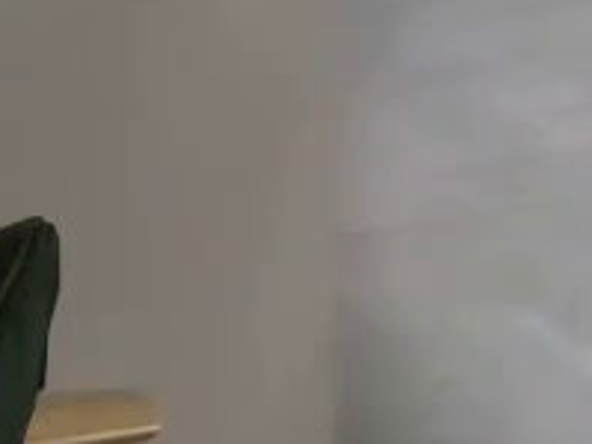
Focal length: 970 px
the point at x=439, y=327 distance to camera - 29.2 inches
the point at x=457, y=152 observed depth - 29.9 inches
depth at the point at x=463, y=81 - 30.1 inches
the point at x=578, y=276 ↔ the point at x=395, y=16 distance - 10.0 inches
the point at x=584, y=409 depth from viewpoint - 28.0 inches
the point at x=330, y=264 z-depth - 30.1 inches
